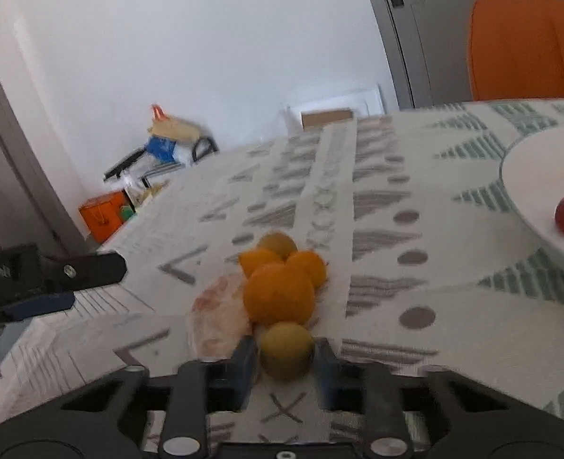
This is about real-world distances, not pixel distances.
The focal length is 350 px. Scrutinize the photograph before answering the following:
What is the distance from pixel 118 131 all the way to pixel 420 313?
2.284m

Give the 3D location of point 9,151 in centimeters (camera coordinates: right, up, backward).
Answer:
(-195.5, 61.6, -194.7)

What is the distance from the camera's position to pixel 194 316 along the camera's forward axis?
0.198m

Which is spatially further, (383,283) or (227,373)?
(383,283)

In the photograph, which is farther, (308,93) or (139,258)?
(308,93)

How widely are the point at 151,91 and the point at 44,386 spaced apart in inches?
76.79

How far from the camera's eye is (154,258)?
31.3 cm

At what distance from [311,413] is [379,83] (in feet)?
5.374

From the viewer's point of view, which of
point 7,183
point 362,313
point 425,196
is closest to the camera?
point 362,313

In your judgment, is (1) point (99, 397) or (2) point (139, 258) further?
(2) point (139, 258)

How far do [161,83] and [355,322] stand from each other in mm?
1969

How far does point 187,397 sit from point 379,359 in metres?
0.108

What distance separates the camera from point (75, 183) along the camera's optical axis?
7.775 ft

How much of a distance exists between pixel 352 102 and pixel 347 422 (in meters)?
1.632

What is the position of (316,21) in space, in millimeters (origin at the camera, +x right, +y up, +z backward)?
(154, 962, -1428)

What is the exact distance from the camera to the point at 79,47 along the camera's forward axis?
5.720 feet

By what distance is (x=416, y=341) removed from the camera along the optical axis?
15.5 centimetres

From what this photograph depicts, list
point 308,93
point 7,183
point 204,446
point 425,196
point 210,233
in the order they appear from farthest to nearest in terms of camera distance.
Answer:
point 7,183
point 308,93
point 210,233
point 425,196
point 204,446

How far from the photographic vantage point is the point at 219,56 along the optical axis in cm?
163.5

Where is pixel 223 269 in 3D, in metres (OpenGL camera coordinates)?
(-0.044, -0.029, -0.259)

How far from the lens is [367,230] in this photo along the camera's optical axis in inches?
9.56

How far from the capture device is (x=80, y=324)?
0.875 feet

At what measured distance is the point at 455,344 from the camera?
0.473 feet
